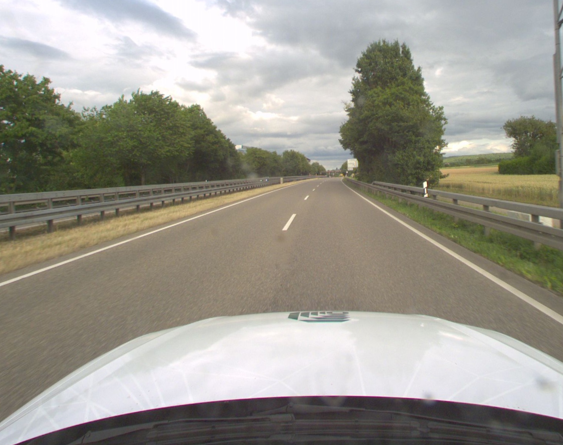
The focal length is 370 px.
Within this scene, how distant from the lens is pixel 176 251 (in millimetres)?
7669

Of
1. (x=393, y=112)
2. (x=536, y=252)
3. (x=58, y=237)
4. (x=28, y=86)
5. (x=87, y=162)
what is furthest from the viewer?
(x=87, y=162)

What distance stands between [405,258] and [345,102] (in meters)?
42.1

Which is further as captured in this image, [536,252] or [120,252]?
[120,252]

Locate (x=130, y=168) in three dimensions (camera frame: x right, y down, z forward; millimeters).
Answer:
(-17915, -6590, 45656)

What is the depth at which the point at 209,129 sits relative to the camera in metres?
54.5

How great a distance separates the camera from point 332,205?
17.3 meters

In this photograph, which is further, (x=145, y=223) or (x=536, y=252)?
(x=145, y=223)

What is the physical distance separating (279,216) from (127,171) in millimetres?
36979

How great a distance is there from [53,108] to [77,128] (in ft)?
7.35

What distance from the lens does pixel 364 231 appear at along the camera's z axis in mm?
9469

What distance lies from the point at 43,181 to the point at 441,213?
2980cm

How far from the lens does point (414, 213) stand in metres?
12.5

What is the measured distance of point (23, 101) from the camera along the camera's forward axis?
26.4 metres

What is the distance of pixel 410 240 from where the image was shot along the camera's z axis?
809cm

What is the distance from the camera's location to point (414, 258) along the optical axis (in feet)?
21.1

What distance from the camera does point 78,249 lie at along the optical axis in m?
8.25

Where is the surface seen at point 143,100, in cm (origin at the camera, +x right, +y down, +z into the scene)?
(-1497, -1319, 4043)

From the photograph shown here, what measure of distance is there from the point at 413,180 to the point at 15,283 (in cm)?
2160

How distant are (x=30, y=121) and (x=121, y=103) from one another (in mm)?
18021

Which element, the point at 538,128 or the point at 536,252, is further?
the point at 538,128

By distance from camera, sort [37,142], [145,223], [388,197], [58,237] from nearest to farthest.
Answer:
[58,237], [145,223], [388,197], [37,142]

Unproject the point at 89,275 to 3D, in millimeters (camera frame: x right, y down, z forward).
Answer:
(-2920, 766, 6152)
